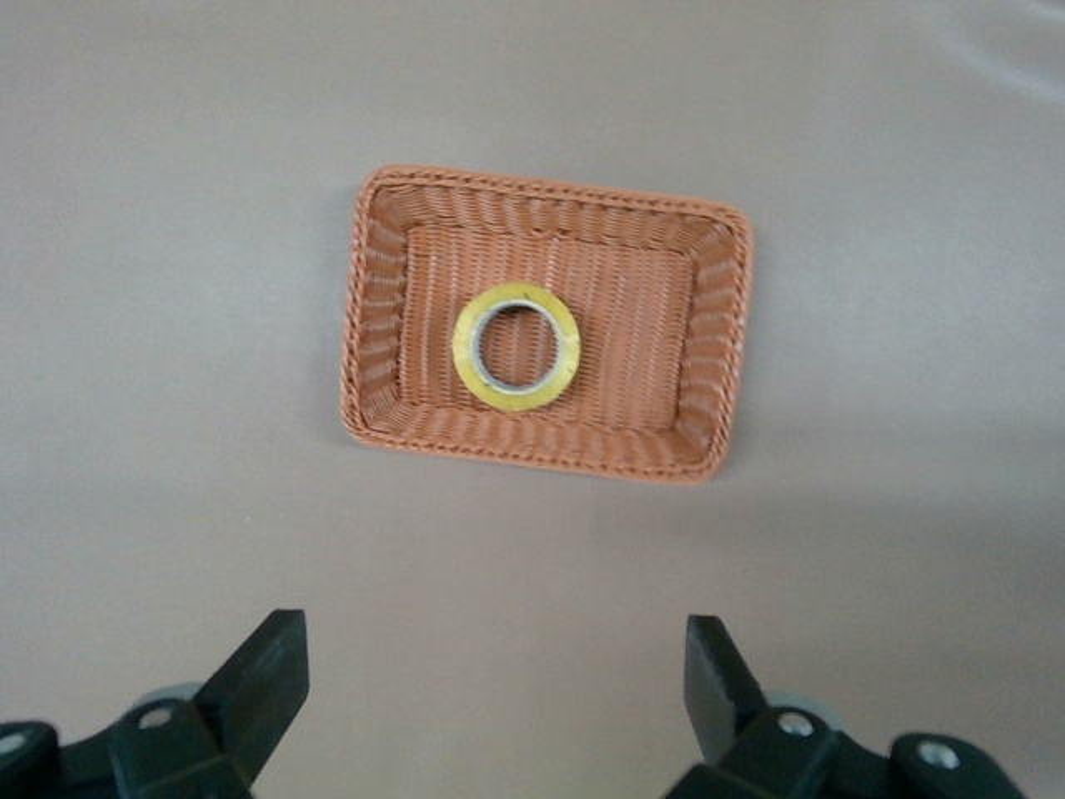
[request] How big is the basket along its longest side, in mm? Leave out the unit.
[reply] 344
[request] Please work out how wide the basket is. Use mm. Leave out the unit.
[reply] 245
[request] For this image, determine the depth of the basket. Use mm. Leave out the unit.
[reply] 601
